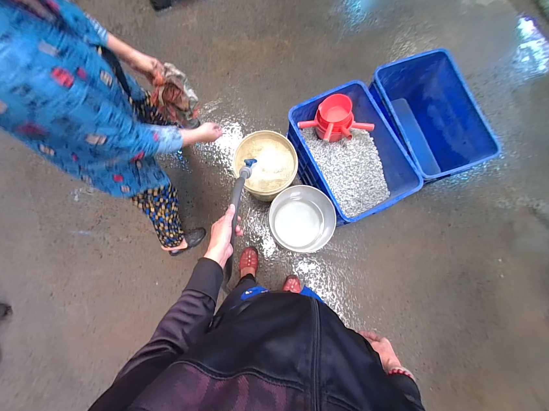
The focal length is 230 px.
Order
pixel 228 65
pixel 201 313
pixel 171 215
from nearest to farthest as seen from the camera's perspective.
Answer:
1. pixel 201 313
2. pixel 171 215
3. pixel 228 65

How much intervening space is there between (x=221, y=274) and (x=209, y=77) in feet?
5.200

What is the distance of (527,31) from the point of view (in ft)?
4.821

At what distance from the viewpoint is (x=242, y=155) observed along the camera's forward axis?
1.183 metres

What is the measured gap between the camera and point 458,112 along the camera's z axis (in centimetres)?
117.5

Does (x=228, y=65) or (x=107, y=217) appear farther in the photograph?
(x=228, y=65)

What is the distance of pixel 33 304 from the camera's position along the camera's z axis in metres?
1.345

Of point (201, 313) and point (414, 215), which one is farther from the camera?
point (414, 215)

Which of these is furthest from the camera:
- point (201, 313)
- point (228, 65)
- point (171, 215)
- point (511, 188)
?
point (228, 65)

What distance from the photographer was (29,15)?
0.385 meters

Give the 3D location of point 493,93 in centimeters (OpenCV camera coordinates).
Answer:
(135.6, -69.3, 143.8)

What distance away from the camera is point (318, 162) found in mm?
1213

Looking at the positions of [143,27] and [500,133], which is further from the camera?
[143,27]

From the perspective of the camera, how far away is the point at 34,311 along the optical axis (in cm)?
134.4

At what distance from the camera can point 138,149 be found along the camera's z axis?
0.584 metres

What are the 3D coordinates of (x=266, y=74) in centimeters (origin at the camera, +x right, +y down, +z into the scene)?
(-5.5, -90.2, 159.8)

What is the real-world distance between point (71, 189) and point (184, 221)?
79.0cm

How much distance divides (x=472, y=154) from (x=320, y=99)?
78.7cm

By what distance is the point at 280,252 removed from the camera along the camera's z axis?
136.1 centimetres

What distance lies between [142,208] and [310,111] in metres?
0.928

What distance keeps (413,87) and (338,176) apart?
29.66 inches

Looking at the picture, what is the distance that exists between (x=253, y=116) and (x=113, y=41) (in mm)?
890

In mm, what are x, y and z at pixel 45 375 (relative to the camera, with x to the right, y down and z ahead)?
(-1276, 947, 1294)
